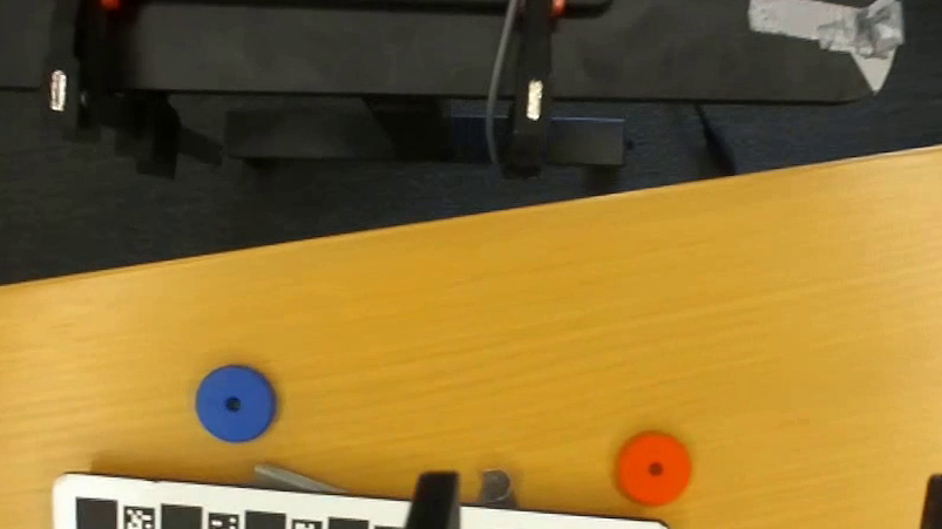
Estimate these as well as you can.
How distant is the orange disc at (655, 458) from the blue disc at (232, 399)? Write numbers in words.
=> twenty-one centimetres
Would you mind estimating how wide the orange disc at (655, 458) is? Write numbers in words.
=> four centimetres
Please work out how wide the blue disc at (232, 399) is. Write numbers in words.
=> four centimetres
